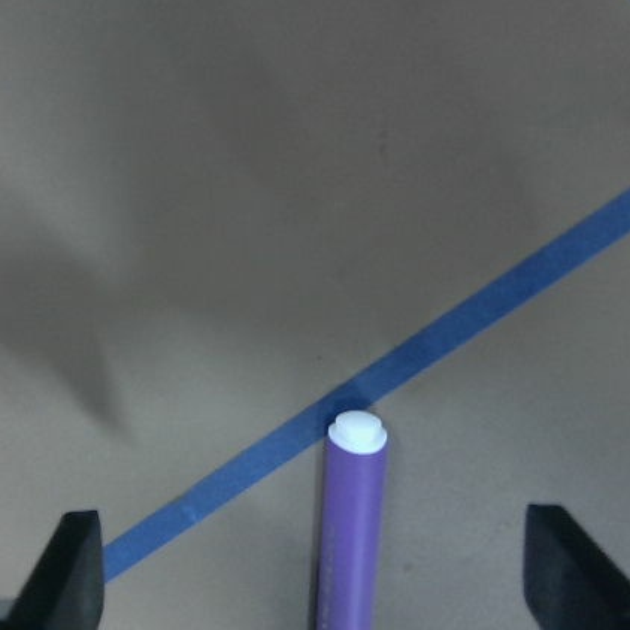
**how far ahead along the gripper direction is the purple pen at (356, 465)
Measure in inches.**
The purple pen at (356, 465): 0.6in.

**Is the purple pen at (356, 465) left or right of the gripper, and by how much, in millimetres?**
Looks like 13mm to the right.

